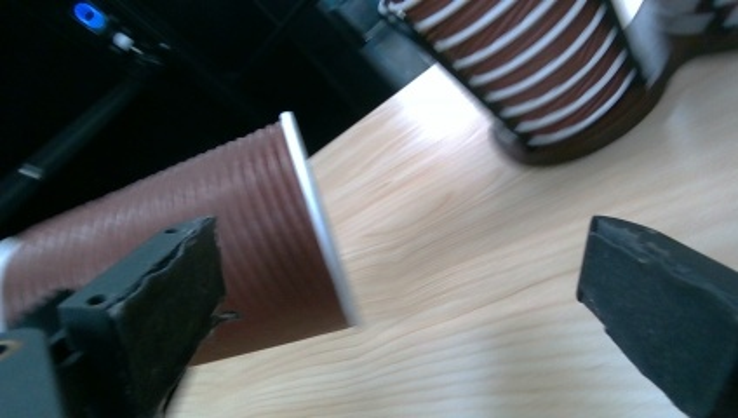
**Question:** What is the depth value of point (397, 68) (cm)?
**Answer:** 163 centimetres

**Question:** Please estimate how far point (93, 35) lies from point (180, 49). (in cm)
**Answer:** 25 centimetres

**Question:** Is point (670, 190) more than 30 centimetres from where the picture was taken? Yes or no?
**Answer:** no

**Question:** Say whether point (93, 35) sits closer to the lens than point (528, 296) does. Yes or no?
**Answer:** no

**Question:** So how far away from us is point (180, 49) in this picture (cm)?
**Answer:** 133 centimetres

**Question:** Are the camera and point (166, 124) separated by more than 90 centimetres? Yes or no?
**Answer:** yes

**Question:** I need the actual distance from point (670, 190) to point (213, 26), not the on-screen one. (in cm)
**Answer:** 150 centimetres

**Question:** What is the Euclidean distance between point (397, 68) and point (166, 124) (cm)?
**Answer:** 95 centimetres

